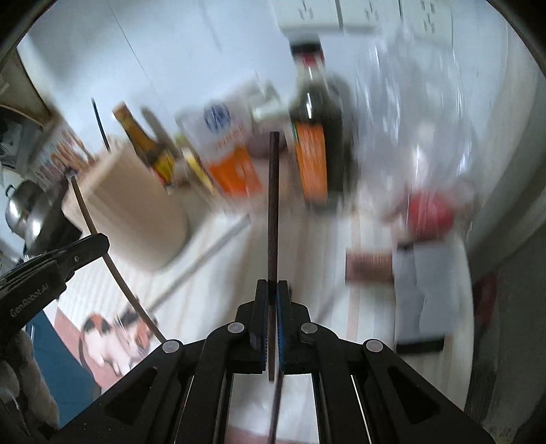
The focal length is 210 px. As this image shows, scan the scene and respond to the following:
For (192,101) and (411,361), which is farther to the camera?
(192,101)

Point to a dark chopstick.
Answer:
(273,205)

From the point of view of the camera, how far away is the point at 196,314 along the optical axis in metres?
0.257

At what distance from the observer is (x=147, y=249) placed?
0.865 feet

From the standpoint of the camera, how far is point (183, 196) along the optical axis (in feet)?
1.296

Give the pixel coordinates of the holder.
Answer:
(137,212)

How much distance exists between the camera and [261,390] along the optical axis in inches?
7.60

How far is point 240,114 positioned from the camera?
0.277 metres

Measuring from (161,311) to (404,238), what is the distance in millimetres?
363

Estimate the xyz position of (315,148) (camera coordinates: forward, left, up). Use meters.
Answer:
(0.230, -0.050, 0.101)

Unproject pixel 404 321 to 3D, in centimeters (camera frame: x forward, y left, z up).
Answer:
(19.5, -15.3, -10.1)

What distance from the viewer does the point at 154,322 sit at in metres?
0.263

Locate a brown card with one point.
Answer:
[369, 268]

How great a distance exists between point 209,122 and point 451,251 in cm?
37.4

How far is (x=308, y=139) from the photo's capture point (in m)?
0.225

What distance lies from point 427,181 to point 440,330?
182mm

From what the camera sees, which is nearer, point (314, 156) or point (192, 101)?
point (314, 156)

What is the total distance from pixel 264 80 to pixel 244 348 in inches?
13.09

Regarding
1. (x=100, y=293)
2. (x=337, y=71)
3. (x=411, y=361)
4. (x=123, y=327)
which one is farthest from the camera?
(x=100, y=293)

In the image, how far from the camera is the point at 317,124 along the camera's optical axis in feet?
0.677
